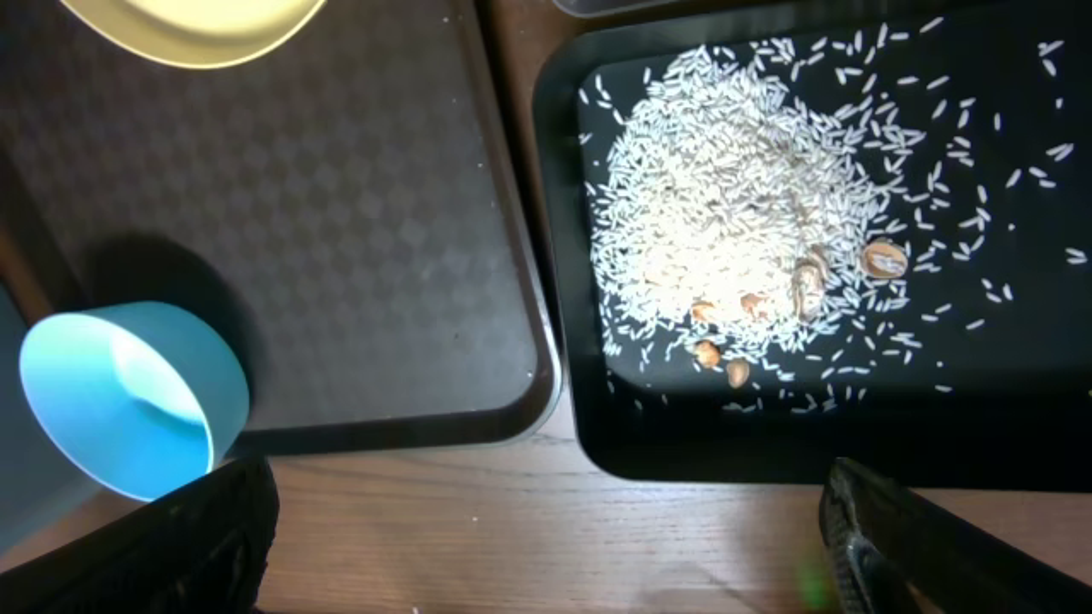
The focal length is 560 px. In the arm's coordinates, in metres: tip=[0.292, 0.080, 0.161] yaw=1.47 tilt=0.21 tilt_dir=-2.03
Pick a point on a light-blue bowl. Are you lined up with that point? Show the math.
Light-blue bowl: at (133, 381)
Where the gripper would land: (616, 252)
Offset right in the picture ≈ -0.299 m
Offset up in the picture ≈ -0.101 m
Picture right, in the arm's axes = (cos(yaw), sin(yaw)) = (cos(1.47), sin(1.47)) = (0.101, 0.995)
Picture up, in the arm's axes = (-sin(yaw), cos(yaw)) = (-0.995, 0.101)
Move = offset right × picture right + offset up × picture up = -0.299 × (0.101, 0.995) + (-0.101) × (-0.995, 0.101) = (0.070, -0.308) m
Goal = tip + move = (0.292, 0.080) + (0.070, -0.308) = (0.362, -0.228) m
Distance to move = √(0.070² + (-0.308)²) = 0.316 m
Lined up (within 0.02 m)? 0.316 ≥ 0.02, so no
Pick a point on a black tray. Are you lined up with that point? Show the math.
Black tray: at (992, 435)
Where the gripper would land: (616, 252)
Offset right in the picture ≈ 0.167 m
Offset up in the picture ≈ -0.072 m
Picture right, in the arm's axes = (cos(yaw), sin(yaw)) = (cos(1.47), sin(1.47)) = (0.101, 0.995)
Picture up, in the arm's axes = (-sin(yaw), cos(yaw)) = (-0.995, 0.101)
Move = offset right × picture right + offset up × picture up = 0.167 × (0.101, 0.995) + (-0.072) × (-0.995, 0.101) = (0.089, 0.159) m
Goal = tip + move = (0.292, 0.080) + (0.089, 0.159) = (0.381, 0.239) m
Distance to move = √(0.089² + 0.159²) = 0.182 m
Lined up (within 0.02 m)? 0.182 ≥ 0.02, so no
